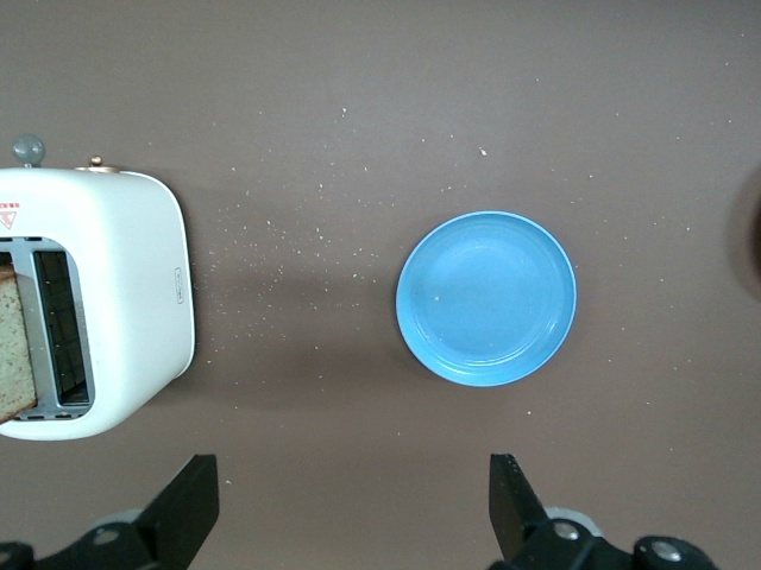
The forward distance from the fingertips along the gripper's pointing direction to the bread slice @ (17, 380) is 18.6 centimeters.
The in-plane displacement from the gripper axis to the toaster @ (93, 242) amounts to 21.2 centimeters to the left and 8.1 centimeters up.
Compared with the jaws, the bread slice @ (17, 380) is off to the left.
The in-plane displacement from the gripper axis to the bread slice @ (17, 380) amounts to 27.3 centimeters to the left and 2.4 centimeters down.
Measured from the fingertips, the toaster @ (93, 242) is 29.6 centimeters away.
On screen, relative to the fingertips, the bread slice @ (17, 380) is higher.
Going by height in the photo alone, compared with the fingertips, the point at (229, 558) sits lower.
